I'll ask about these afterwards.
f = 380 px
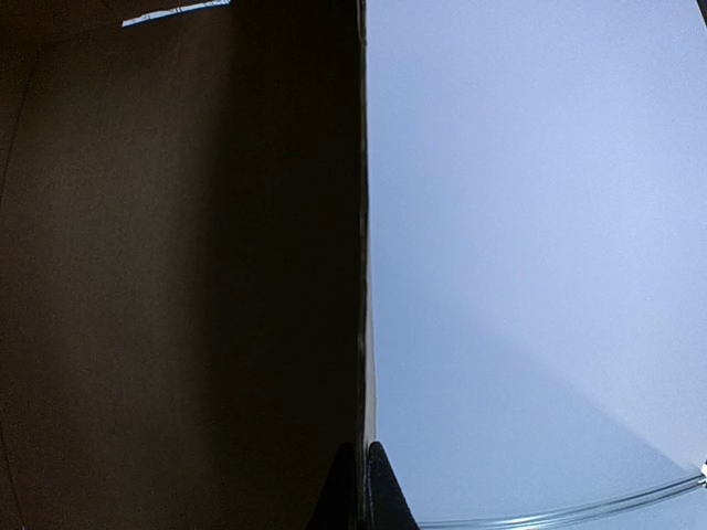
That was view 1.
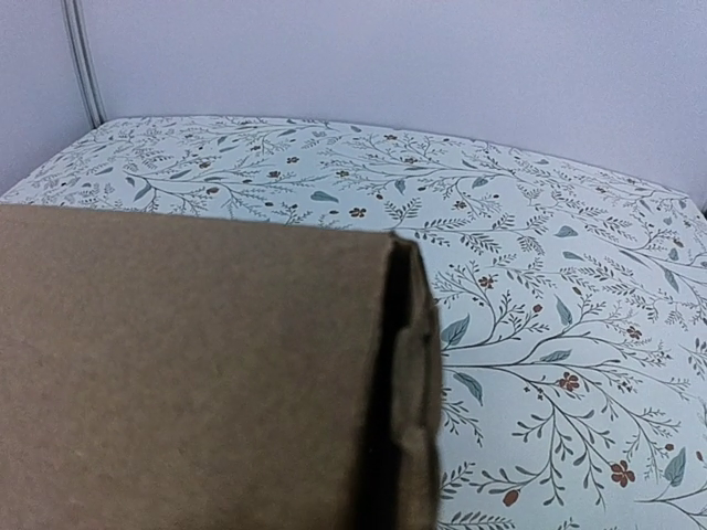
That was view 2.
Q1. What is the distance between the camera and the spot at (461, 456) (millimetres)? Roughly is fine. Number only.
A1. 191

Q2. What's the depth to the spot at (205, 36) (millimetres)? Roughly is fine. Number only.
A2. 506

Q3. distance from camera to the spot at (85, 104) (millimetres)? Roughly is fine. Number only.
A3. 620

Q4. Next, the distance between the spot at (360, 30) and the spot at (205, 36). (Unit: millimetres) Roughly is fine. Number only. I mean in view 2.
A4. 261

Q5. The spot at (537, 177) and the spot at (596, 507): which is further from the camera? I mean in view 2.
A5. spot at (537, 177)

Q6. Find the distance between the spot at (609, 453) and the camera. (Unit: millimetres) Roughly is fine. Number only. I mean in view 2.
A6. 180

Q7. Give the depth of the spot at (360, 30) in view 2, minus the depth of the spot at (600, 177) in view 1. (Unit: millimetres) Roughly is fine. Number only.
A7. -108

